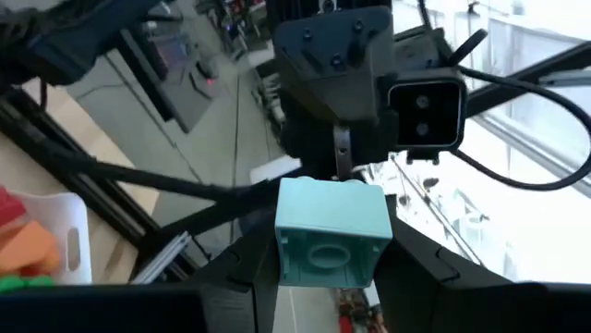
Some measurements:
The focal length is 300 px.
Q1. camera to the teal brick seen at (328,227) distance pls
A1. Around 80 millimeters.

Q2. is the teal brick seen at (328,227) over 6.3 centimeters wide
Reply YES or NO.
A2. NO.

